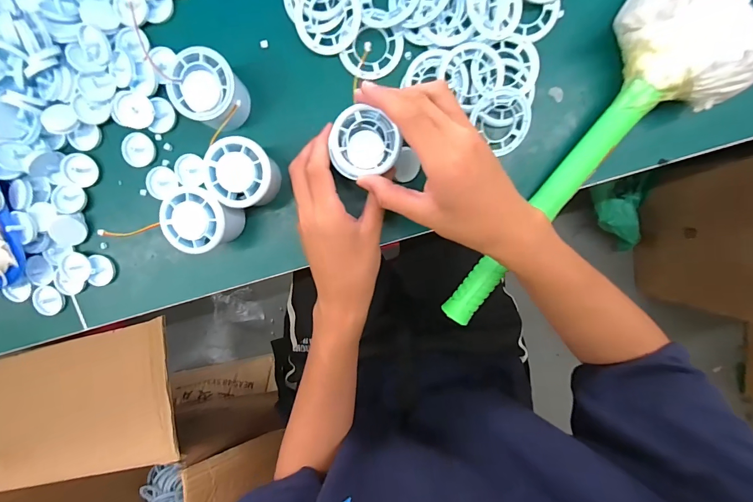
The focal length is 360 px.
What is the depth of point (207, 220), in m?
0.31
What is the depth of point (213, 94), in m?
0.29
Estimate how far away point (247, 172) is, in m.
0.30
